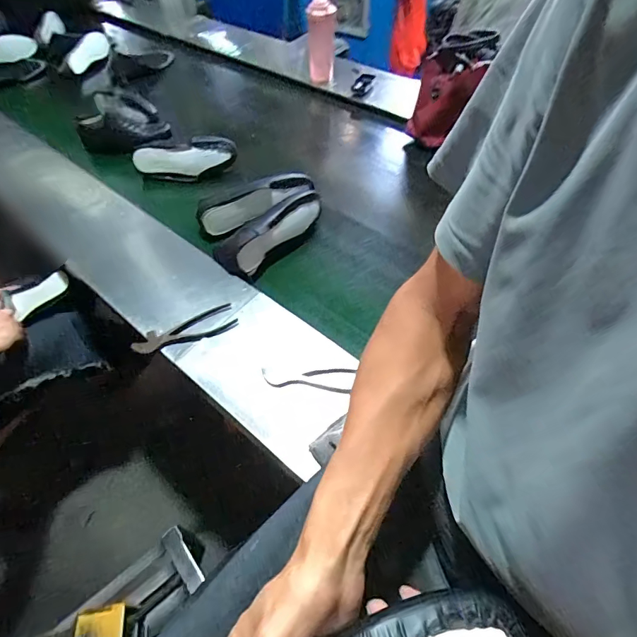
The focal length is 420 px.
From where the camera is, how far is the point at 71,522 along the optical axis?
46.44 inches

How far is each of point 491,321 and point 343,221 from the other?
2.489 feet

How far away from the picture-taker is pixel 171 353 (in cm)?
76.4

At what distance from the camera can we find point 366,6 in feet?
7.844

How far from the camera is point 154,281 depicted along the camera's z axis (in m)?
0.873

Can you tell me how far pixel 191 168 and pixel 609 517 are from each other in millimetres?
1146

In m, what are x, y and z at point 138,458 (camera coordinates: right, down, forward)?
(-0.571, 0.444, 1.280)

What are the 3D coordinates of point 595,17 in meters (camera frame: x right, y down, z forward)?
(0.129, -0.140, 0.204)

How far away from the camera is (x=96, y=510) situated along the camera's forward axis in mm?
1220

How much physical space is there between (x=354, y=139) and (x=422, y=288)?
1303 millimetres

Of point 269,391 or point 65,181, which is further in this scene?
point 65,181

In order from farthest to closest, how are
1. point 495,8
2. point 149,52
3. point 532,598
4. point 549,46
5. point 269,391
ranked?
point 149,52, point 495,8, point 269,391, point 532,598, point 549,46

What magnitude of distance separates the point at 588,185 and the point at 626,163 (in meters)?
0.018

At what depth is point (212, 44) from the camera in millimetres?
1921

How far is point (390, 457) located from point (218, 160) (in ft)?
3.335

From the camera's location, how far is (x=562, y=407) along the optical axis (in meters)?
0.262

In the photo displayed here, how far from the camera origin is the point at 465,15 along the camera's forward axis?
5.450 ft

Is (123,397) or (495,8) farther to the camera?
(495,8)

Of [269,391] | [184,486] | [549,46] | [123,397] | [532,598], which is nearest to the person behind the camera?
[549,46]

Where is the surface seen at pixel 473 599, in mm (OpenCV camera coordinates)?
(113, 207, 307)

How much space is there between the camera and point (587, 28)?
206 millimetres

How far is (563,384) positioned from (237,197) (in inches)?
32.51

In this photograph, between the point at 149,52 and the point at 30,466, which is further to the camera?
the point at 149,52
